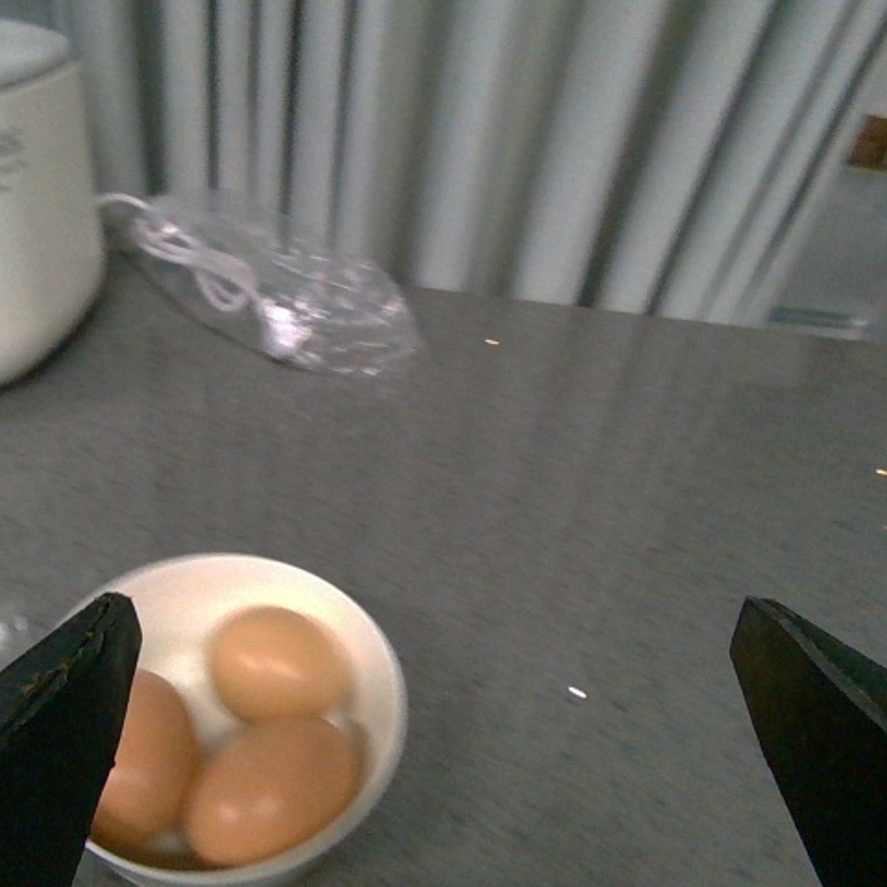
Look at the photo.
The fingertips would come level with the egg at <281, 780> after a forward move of 6.4 centimetres.
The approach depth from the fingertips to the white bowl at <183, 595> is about 14.0 centimetres.
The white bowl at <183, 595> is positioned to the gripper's left.
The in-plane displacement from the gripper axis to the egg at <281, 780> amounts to 3.1 centimetres to the left and 12.4 centimetres down.
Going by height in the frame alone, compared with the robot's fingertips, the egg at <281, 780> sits lower.
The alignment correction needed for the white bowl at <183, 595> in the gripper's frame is 7.6 centimetres to the left and 11.8 centimetres down.
